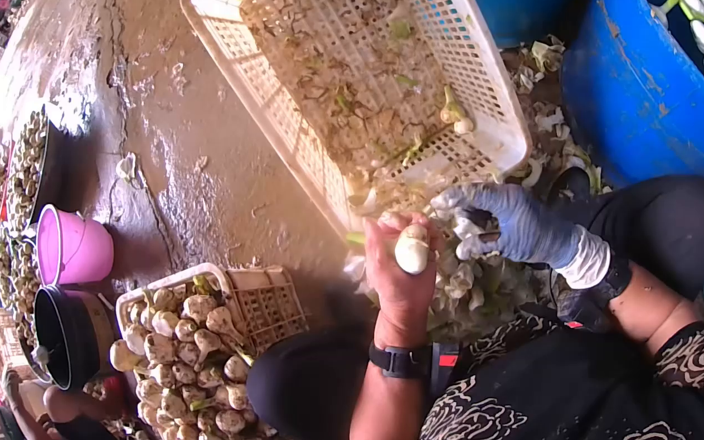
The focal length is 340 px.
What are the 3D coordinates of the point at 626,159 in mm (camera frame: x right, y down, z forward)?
(528, -104, 496)

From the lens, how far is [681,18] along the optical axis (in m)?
0.25

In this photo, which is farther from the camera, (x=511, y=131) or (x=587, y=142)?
(x=587, y=142)

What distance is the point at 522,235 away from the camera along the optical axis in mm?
285

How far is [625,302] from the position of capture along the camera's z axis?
26.8cm

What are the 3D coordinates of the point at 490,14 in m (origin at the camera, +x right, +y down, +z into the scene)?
(0.311, -0.472, 0.635)

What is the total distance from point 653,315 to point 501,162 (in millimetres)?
359

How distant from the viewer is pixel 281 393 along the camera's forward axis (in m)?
0.35

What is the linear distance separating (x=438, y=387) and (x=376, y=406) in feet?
0.24

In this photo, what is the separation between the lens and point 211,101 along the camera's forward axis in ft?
2.99

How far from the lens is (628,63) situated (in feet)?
1.16

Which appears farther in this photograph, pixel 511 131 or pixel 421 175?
pixel 421 175

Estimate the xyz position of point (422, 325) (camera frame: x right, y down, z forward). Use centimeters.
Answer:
(7.5, 11.8, 36.1)

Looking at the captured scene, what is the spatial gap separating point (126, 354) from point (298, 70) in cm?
67.1

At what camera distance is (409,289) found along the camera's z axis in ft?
1.16

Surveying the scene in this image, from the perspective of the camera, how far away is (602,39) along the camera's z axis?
16.04 inches

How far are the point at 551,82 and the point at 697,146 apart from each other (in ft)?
1.47

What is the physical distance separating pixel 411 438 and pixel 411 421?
0.069 feet

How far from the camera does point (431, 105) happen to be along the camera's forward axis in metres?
0.70

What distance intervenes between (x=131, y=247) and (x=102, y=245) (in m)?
0.10
